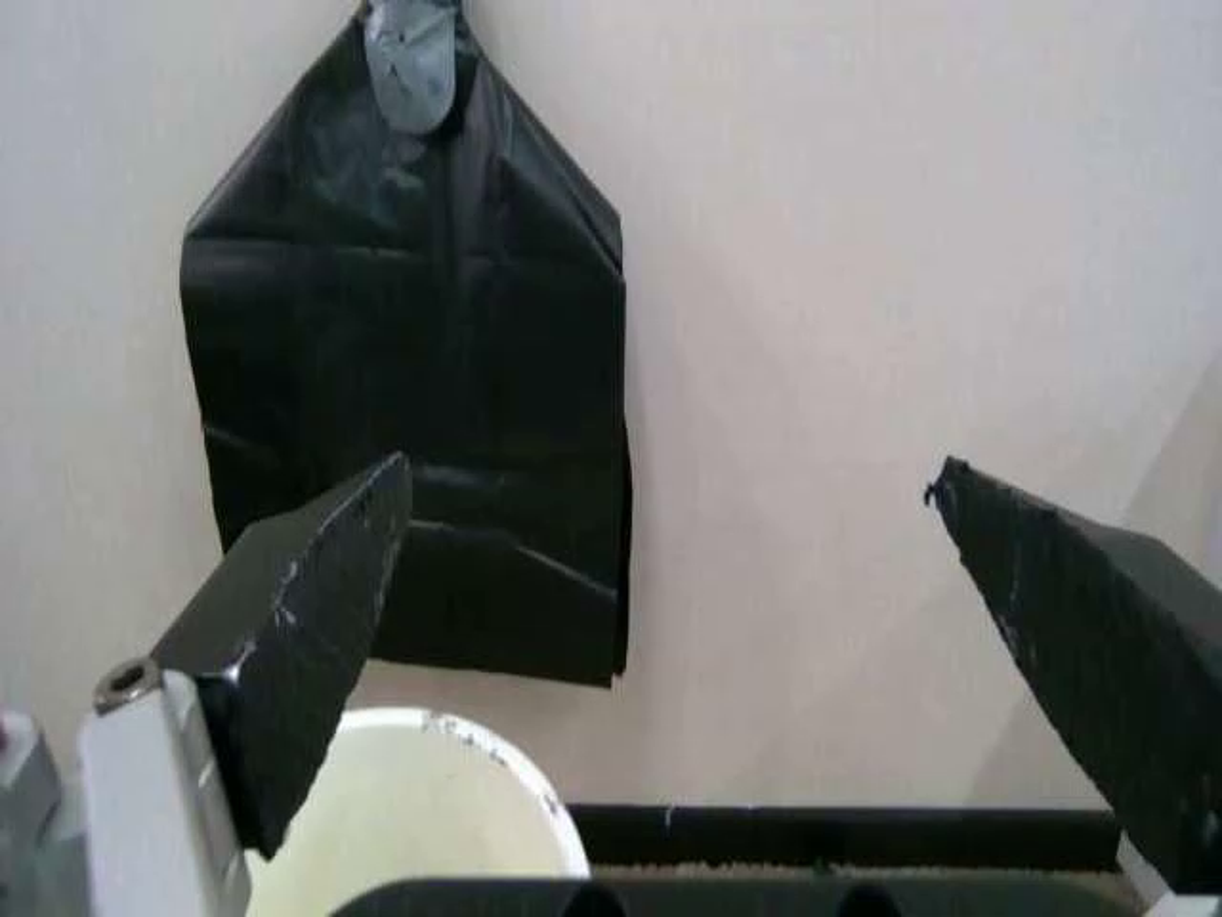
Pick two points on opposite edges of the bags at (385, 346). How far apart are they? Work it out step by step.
Real size ~ 30.0 cm
Opposite edges: (189, 353), (623, 339)
Size in pixels = sqrt((623 - 189)**2 + (353 - 339)**2) = 434 px
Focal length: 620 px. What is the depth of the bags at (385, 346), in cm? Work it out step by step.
Distance = focal length * real size / size in pixels = 620 * 30.0 / 434 = 42.9 cm
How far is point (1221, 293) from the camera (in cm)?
45.7
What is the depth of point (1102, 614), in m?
0.083
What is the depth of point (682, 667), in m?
0.563
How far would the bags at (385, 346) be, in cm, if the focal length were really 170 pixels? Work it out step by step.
Distance = focal length * real size / size in pixels = 170 * 30.0 / 434 = 11.8 cm
